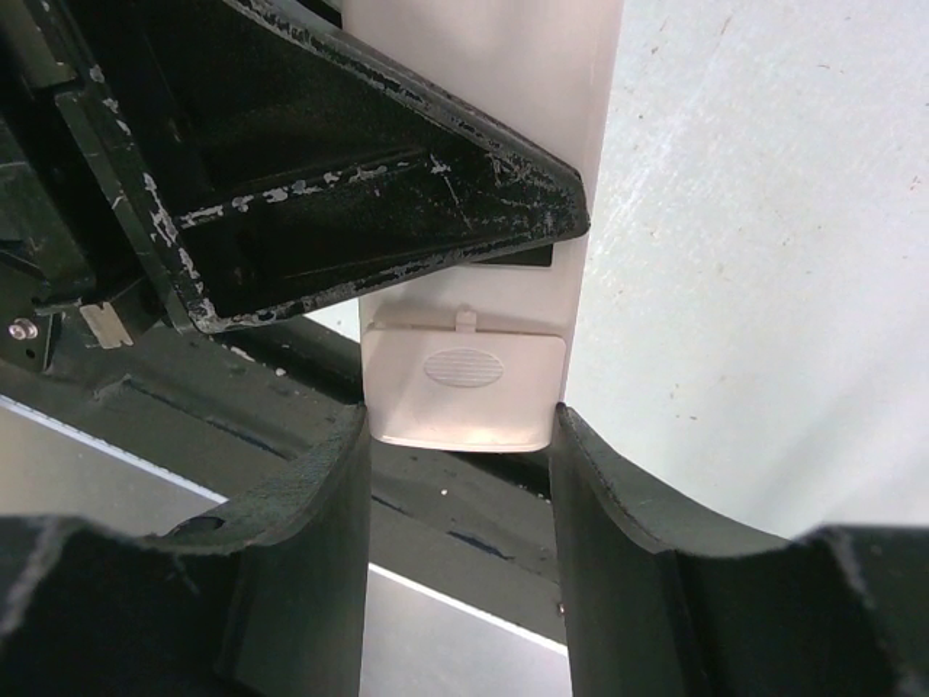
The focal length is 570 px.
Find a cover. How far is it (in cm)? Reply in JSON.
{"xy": [463, 381], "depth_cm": 14.2}
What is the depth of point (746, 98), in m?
0.247
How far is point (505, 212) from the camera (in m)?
0.116
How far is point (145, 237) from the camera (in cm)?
10.6
